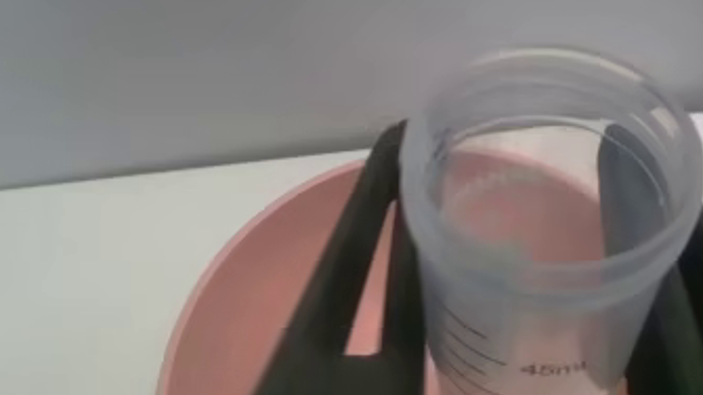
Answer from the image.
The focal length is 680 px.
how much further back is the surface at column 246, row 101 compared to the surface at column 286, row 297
About 6.0 cm.
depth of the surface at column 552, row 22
About 25.7 cm.
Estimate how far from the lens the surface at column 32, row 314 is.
About 28.8 cm.
